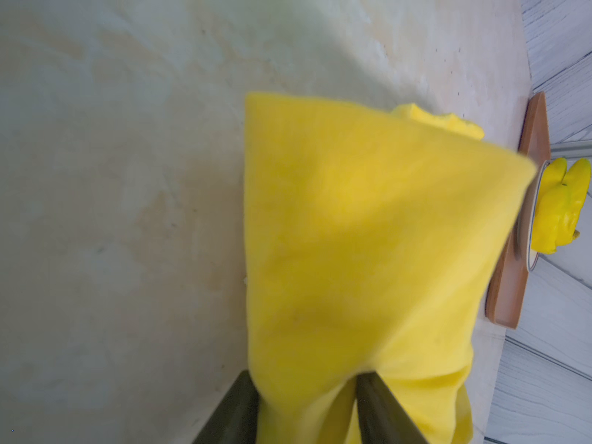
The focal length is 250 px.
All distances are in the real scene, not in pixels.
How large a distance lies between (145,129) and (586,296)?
2.669 feet

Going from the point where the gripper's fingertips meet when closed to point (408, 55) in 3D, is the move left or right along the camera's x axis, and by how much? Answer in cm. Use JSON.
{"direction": "right", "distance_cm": 7.4}

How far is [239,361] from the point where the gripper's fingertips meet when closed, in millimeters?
28

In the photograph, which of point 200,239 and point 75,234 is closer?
point 75,234

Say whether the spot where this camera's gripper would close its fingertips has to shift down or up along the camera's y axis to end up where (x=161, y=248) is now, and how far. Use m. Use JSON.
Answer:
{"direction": "up", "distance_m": 0.044}

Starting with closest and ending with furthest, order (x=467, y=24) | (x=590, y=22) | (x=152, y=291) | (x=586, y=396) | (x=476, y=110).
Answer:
(x=152, y=291) < (x=467, y=24) < (x=476, y=110) < (x=590, y=22) < (x=586, y=396)

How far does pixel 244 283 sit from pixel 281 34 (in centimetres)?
9.7

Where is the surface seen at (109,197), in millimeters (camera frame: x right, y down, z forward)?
(-54, -6, 72)

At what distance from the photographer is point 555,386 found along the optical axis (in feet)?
1.709

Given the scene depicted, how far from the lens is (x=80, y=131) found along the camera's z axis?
67mm

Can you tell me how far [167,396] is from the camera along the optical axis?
0.290 feet

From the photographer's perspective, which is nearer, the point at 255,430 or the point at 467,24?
the point at 255,430

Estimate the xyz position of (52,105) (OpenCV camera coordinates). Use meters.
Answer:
(-0.061, -0.027, 0.063)

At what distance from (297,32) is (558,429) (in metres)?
0.845

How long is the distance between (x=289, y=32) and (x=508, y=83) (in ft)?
1.267

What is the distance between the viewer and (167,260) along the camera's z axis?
84 millimetres

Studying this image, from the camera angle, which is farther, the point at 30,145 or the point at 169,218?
the point at 169,218

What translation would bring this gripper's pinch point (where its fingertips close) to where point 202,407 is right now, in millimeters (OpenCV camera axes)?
(-38, 17, 4)

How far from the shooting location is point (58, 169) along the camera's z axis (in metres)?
0.065

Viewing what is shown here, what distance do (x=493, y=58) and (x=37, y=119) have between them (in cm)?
39.1

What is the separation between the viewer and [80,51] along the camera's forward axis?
66 mm

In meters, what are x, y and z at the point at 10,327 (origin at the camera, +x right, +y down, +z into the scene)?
(-0.072, 0.025, 0.062)

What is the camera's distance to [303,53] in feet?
0.363

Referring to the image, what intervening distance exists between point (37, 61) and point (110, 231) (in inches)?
1.64

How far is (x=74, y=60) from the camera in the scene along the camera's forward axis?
0.065 m

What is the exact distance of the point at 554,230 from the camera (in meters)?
0.446

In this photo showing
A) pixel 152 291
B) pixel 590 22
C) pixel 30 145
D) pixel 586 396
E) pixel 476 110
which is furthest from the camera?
pixel 586 396
